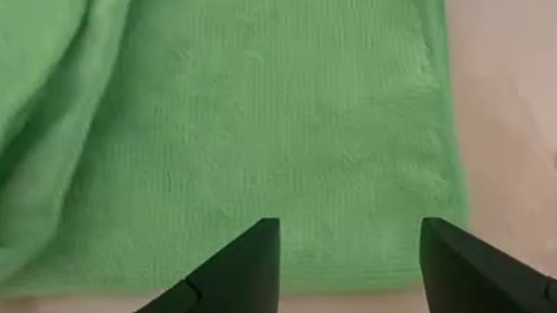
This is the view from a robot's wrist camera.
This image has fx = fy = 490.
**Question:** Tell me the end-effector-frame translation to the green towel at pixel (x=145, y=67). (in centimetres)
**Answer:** Left 7.4 cm / up 2.2 cm / forward 8.4 cm.

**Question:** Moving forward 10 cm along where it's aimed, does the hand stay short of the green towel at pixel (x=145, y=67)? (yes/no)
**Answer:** No.

